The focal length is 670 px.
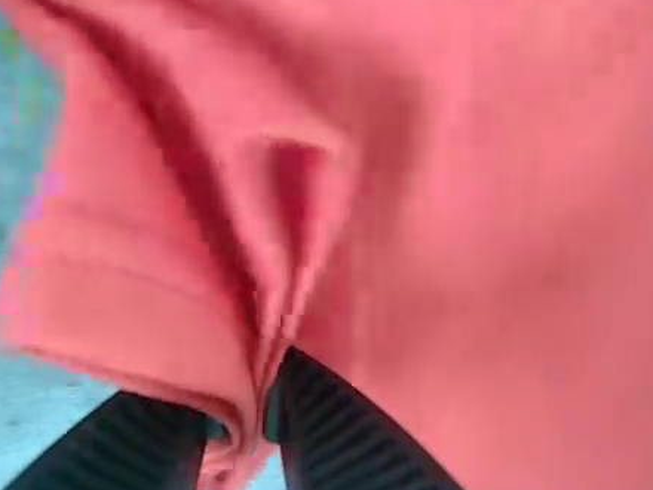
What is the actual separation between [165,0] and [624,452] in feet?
0.521

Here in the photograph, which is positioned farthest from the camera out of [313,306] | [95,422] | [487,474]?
[487,474]

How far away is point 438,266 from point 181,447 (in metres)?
0.075

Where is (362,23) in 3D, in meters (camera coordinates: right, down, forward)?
(0.007, -0.042, 0.127)

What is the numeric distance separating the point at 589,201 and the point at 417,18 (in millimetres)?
55

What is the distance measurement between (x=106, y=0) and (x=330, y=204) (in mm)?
58

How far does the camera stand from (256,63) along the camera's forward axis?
0.419 feet

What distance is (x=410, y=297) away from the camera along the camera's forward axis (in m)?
0.157

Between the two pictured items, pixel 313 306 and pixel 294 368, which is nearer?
pixel 294 368

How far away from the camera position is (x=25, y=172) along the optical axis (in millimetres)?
146

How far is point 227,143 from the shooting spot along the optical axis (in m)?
0.132

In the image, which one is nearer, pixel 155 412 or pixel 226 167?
pixel 155 412

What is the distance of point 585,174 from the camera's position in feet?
0.469

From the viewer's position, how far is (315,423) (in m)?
0.106

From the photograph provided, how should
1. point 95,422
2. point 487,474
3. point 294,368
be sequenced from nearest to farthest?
1. point 95,422
2. point 294,368
3. point 487,474

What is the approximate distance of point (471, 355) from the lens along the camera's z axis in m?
0.166

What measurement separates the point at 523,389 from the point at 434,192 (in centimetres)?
6.1

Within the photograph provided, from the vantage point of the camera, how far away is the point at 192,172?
5.26 inches

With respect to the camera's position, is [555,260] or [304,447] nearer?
[304,447]

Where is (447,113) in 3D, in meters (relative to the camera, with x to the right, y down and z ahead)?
(0.024, -0.026, 0.136)

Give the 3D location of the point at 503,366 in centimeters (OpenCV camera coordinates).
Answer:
(4.4, 3.0, 16.8)

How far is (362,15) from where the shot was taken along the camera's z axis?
0.126 metres

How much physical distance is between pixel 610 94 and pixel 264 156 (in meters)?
0.069
